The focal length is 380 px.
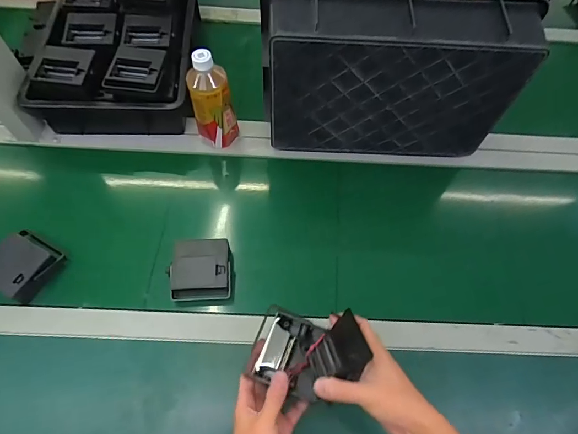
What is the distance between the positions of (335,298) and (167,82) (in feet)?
2.424

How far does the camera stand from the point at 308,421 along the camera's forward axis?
20.85 inches

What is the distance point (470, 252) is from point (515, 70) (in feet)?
1.442

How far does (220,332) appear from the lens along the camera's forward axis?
64.9 centimetres

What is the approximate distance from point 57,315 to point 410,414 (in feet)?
1.749

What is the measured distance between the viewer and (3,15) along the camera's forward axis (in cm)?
95.2

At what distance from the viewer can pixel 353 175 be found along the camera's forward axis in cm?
112.6

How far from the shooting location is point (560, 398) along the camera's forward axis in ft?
1.838

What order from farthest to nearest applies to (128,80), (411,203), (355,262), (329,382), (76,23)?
1. (355,262)
2. (411,203)
3. (76,23)
4. (128,80)
5. (329,382)

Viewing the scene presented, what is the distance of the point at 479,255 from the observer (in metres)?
0.843

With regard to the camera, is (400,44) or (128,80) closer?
(400,44)

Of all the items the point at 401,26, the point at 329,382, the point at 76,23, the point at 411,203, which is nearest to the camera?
the point at 329,382

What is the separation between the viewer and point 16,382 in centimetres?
54.8

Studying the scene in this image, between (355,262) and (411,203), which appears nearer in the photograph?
(411,203)

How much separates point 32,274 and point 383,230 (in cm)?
82.7

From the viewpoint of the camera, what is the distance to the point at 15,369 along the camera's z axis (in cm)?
55.6

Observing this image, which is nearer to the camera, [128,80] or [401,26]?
[401,26]

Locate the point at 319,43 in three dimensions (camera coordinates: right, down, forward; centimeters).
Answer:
(4.2, -23.4, 51.8)

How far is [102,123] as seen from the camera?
2.325ft

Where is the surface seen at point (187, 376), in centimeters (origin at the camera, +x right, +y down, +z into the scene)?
(-14.8, 23.3, 56.0)

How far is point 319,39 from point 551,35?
3.568 feet

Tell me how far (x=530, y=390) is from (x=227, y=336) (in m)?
0.475

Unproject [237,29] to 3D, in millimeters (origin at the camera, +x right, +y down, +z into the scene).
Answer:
(-117, -426, 879)
